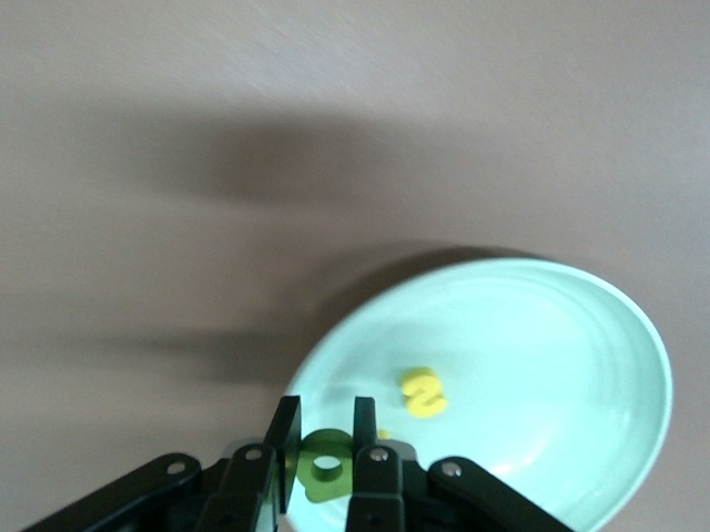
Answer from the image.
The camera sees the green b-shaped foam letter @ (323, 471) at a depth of 0.150 m.
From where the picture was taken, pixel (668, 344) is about 0.233 m away.
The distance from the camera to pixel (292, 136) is 0.176 m.
